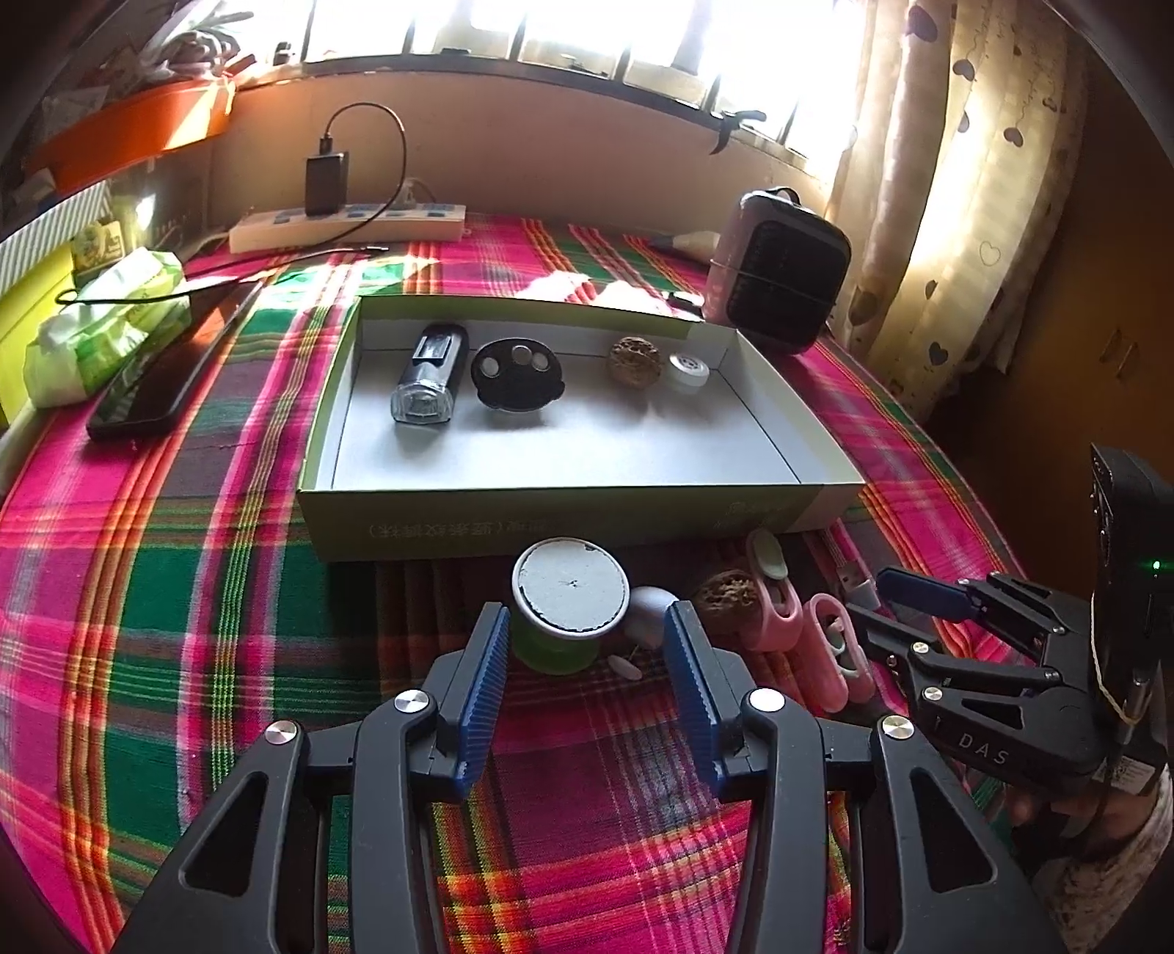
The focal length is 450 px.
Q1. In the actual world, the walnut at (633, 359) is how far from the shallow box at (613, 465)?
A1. 2.8 inches

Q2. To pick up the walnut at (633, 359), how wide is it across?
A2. 1.2 inches

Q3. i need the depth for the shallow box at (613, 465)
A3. 8.3 inches

